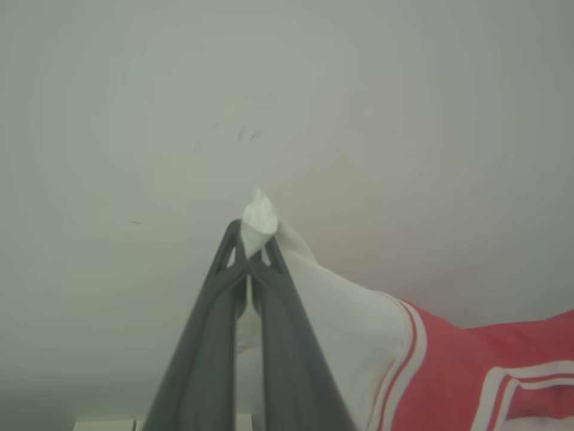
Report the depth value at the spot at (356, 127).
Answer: That's 10.8 in.
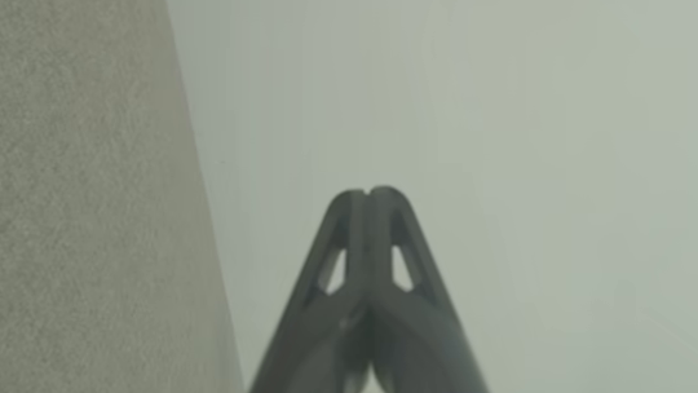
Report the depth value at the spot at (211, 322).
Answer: That's 18.2 in.
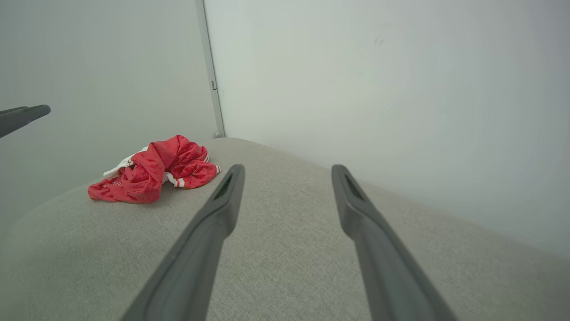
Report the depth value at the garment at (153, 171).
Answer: That's 13.2 in.
